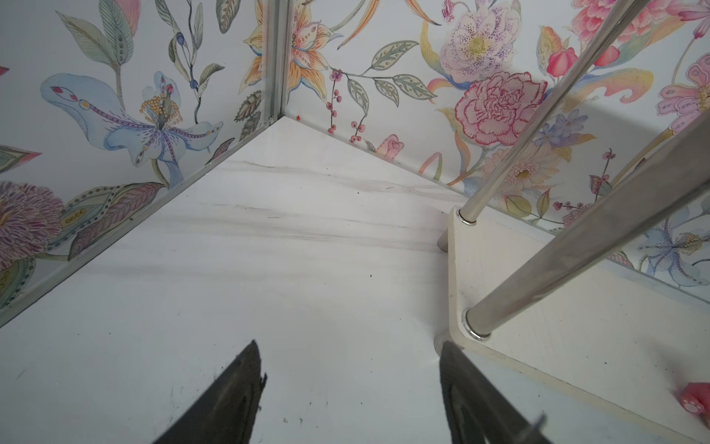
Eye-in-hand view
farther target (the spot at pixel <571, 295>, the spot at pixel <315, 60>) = spot at pixel <315, 60>
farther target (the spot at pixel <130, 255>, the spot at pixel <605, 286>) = spot at pixel <605, 286>
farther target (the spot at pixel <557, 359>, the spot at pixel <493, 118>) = spot at pixel <493, 118>
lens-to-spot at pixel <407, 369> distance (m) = 0.27
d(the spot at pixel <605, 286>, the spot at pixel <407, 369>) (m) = 0.31
